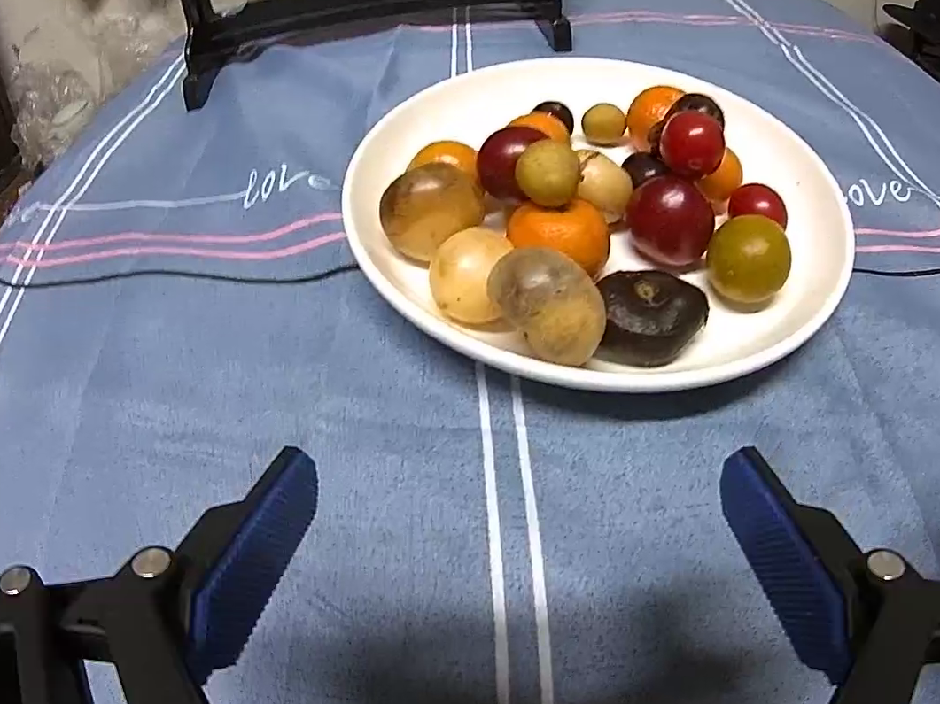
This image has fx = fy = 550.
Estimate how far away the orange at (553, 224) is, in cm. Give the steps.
Physical size ≈ 4.2 cm
Edge pixels: (514, 209), (609, 247)
Size in the image = √((609 − 514)² + (247 − 209)²) = 102 px
Distance from the camera = focal length × physical size / size in the image = 550 × 4.2 / 102 = 22.6 cm
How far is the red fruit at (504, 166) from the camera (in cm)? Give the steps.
Physical size ≈ 3.4 cm
Edge pixels: (494, 196), (518, 127)
Size in the image = √((518 − 494)² + (196 − 127)²) = 73 px
Distance from the camera = focal length × physical size / size in the image = 550 × 3.4 / 73 = 25.6 cm
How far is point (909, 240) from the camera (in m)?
0.265
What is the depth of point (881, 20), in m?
1.045
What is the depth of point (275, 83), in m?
0.399
